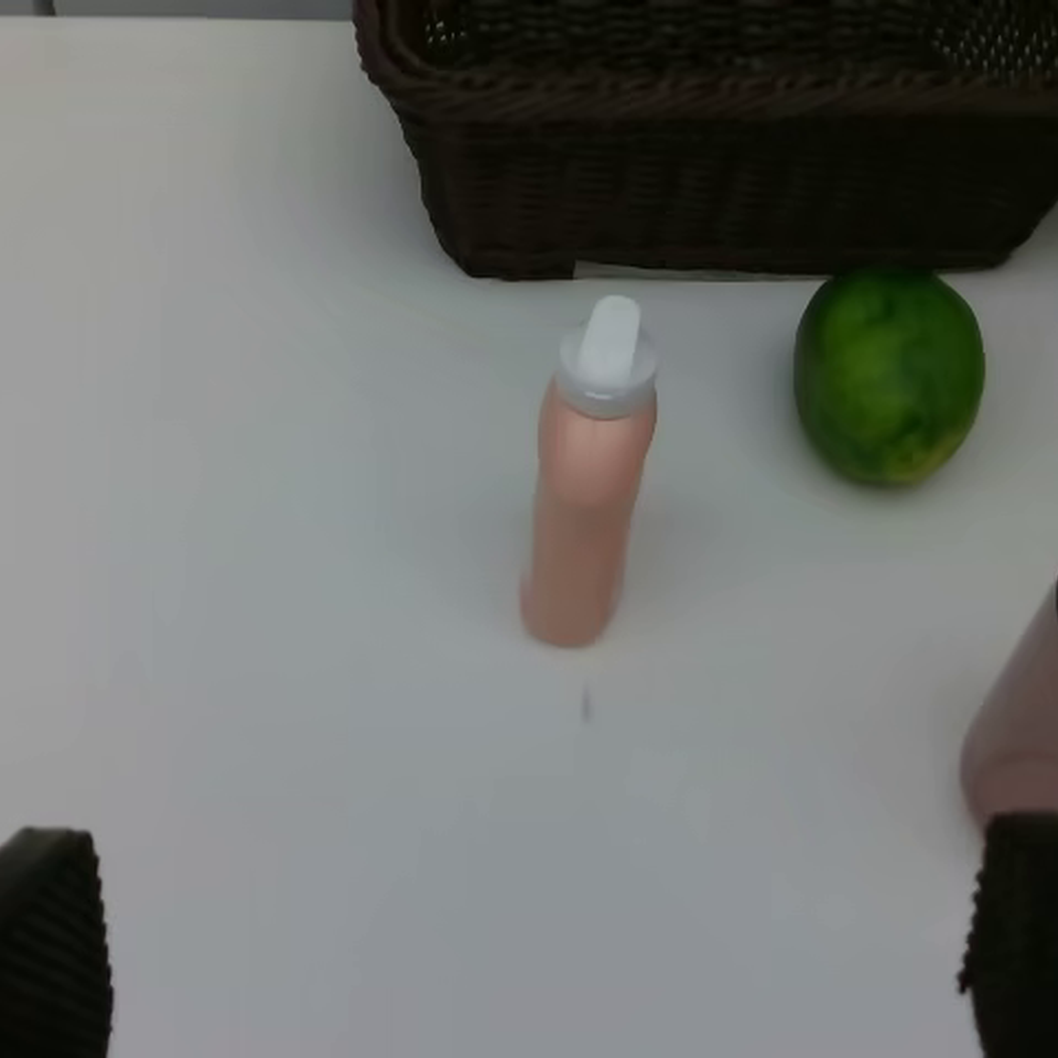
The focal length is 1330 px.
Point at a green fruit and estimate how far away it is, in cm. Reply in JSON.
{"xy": [887, 373], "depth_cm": 44.2}
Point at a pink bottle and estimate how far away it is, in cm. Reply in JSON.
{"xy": [583, 486], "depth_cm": 36.7}
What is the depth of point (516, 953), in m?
0.374
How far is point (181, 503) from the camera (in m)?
0.458
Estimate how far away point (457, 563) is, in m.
0.451
